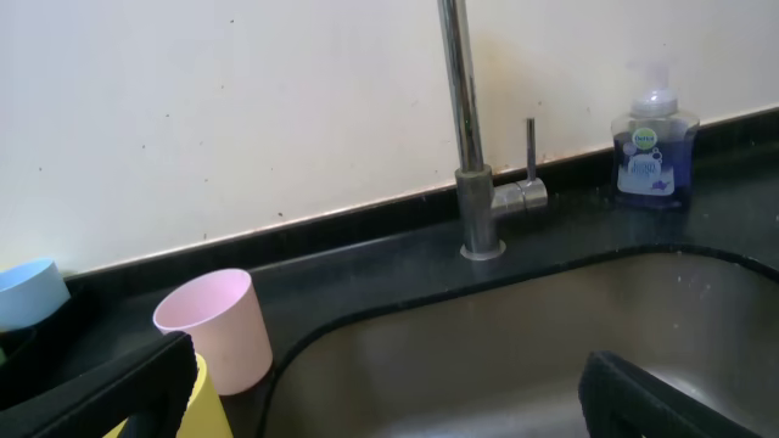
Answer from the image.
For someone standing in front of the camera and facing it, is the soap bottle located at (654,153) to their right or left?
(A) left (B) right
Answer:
A
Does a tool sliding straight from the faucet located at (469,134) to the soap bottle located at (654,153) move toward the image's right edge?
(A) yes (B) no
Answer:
A
